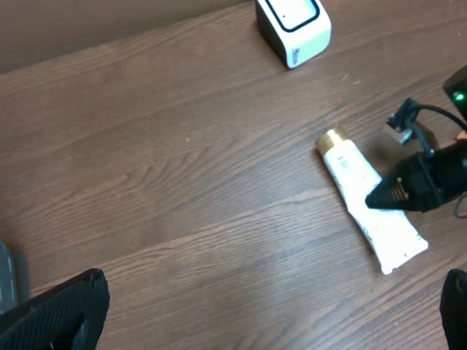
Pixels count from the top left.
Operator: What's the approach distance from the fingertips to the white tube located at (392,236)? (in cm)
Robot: 29 cm
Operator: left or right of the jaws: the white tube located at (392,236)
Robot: right
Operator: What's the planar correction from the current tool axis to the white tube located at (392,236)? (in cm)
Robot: 17 cm right; 20 cm down
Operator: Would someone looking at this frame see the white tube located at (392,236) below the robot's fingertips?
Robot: no
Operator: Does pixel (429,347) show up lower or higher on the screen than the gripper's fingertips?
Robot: lower
